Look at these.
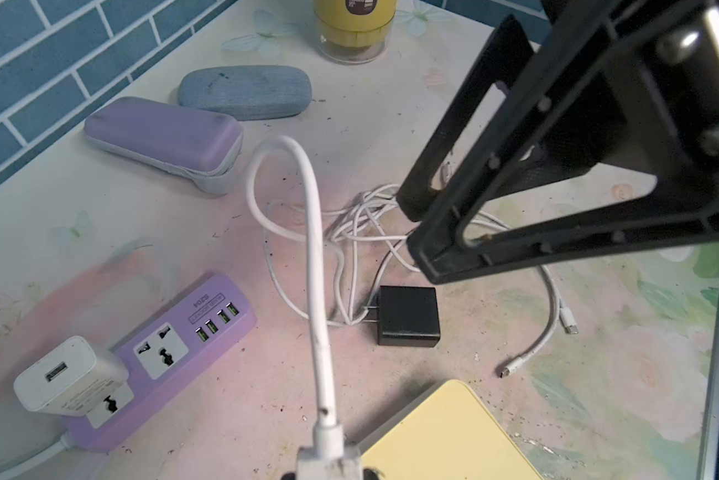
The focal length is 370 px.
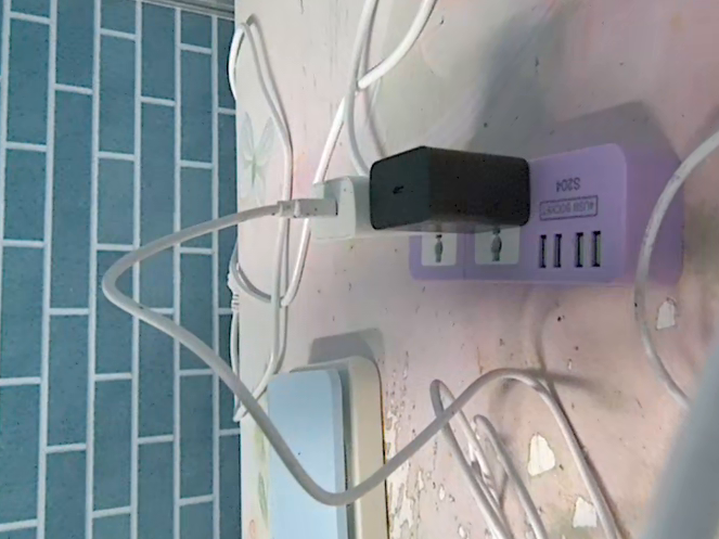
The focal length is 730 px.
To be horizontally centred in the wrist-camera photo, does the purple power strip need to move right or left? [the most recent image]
Left.

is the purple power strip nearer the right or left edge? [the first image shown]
Left.

